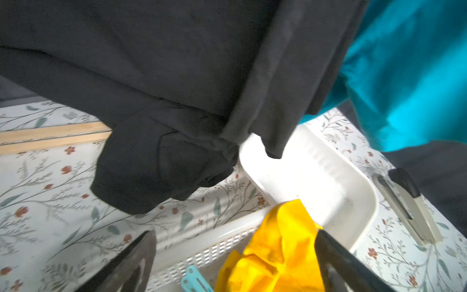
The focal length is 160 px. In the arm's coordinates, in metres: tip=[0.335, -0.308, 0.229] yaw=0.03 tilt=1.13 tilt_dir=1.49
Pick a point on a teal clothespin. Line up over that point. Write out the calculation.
Teal clothespin: pixel (193, 282)
Where the gripper would land: (207, 261)
Offset right in the image ~ -0.016 m
Offset up in the image ~ -0.020 m
Image right, in the arm's axes = (cos(yaw), sin(yaw)) = (cos(0.03), sin(0.03)) = (1.000, 0.030)
Image up, in the arm's axes = (-sin(yaw), cos(yaw)) = (-0.030, 1.000)
Move = offset right * image right + offset up * image up = -0.016 * (1.000, 0.030) + (-0.020) * (-0.030, 1.000) = (-0.015, -0.020) m
New position = tip + move = (0.335, -0.308) + (-0.015, -0.020) = (0.320, -0.328) m
Length of the move = sqrt((-0.015)**2 + (-0.020)**2) = 0.025 m
Lined up to begin with (within 0.02 m)? 0.025 >= 0.02, so no
